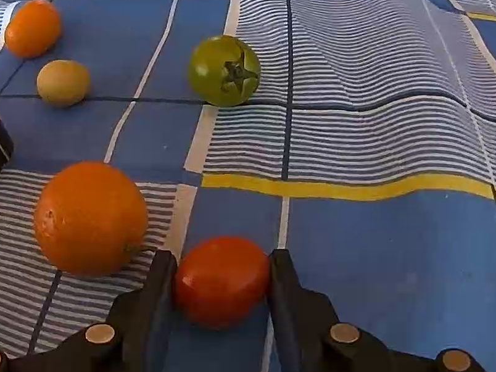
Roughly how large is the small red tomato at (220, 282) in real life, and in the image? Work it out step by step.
True size ~ 2.7 cm
Endpoints: (174, 282), (268, 282)
Size in pixels = 268 - 174 = 94 px
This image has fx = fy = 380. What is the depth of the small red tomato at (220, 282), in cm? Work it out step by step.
Distance = focal length * true size / size in pixels = 380 * 2.7 / 94 = 10.9 cm
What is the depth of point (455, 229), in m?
0.120
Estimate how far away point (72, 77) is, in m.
0.181
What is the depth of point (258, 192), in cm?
14.4
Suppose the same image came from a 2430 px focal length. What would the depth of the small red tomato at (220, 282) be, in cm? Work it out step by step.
Distance = focal length * true size / size in pixels = 2430 * 2.7 / 94 = 69.8 cm
